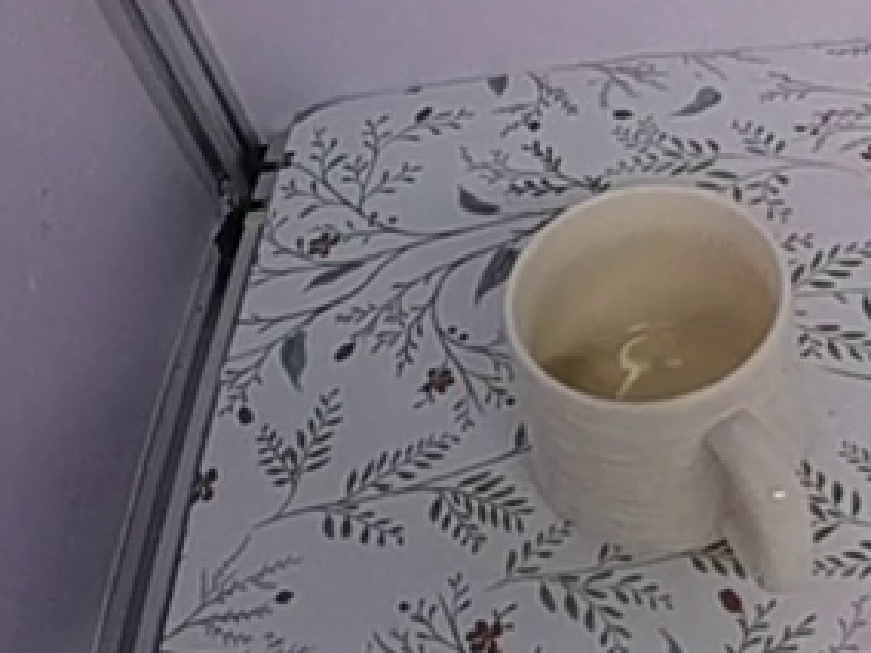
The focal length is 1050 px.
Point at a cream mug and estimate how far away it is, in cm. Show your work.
Position in the image: (648, 326)
Edge pixels: (634, 187), (677, 549)
Apparent size = √((677 − 634)² + (549 − 187)²) = 365 px
Physical size ≈ 12.2 cm
Depth = focal length × physical size ÷ apparent size = 1050 × 12.2 ÷ 365 = 35.1 cm
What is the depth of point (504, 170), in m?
0.486
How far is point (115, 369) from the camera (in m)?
0.473
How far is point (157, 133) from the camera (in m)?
0.519
